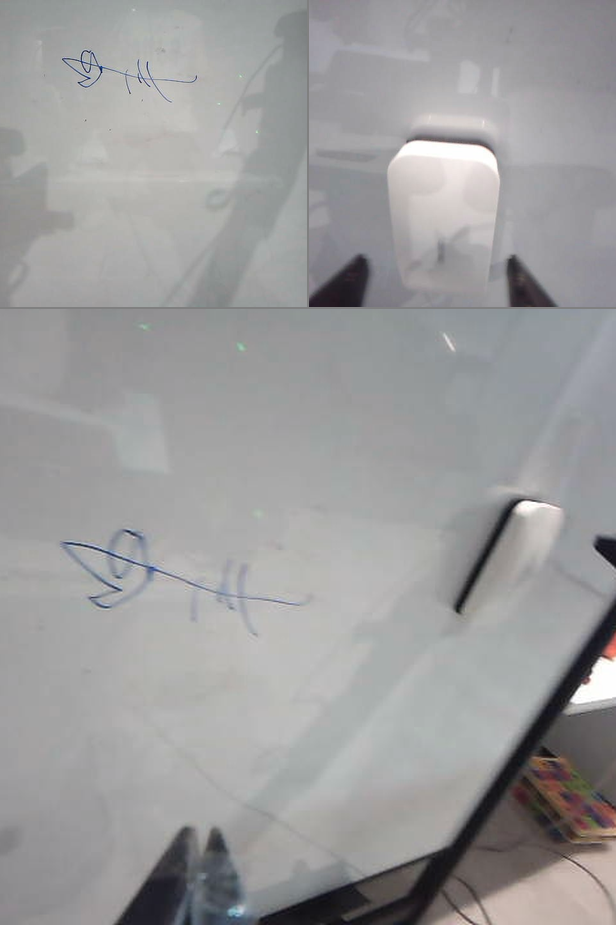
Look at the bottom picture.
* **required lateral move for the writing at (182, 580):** Left
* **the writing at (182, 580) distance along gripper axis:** 29.0 cm
